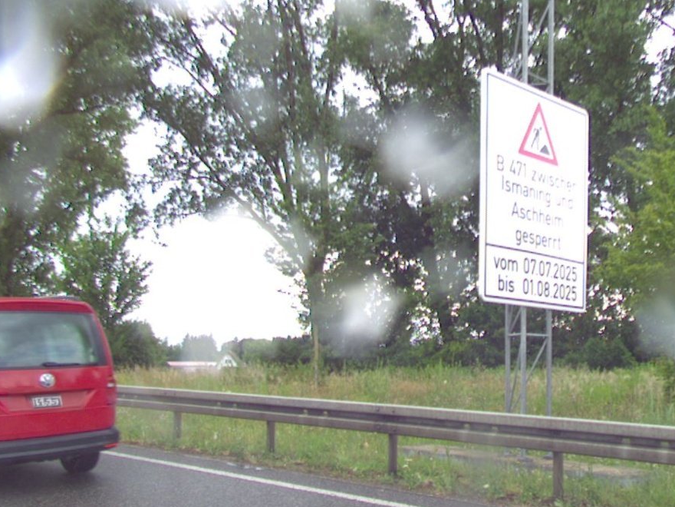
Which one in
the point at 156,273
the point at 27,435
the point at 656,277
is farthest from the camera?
the point at 156,273

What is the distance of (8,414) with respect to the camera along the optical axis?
19.4 ft

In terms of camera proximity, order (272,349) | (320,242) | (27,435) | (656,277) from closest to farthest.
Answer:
(27,435) → (656,277) → (320,242) → (272,349)

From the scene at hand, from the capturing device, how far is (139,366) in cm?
642

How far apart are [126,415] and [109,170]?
47.6 m

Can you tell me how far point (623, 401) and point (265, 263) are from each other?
1084 cm

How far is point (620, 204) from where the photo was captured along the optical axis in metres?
14.3

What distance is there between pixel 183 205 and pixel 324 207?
25098 mm

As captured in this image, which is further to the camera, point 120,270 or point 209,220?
point 209,220

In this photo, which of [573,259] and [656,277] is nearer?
[573,259]

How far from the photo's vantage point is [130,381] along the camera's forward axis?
20.8ft

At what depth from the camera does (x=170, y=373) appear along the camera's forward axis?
663 centimetres

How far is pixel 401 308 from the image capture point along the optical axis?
38.5 metres

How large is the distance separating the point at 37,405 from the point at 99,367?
536 mm

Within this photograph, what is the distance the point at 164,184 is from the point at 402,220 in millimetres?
15298

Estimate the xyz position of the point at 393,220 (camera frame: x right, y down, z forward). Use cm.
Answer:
(336, -182, 4493)

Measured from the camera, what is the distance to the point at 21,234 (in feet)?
192

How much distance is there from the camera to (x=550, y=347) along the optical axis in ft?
110

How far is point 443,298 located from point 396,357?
4276mm

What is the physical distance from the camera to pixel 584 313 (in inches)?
359

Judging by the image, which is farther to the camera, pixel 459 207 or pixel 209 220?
pixel 209 220

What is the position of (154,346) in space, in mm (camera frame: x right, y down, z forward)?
(-1511, 757, 6517)

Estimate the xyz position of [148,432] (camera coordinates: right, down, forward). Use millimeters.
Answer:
(-1539, 1431, 6360)
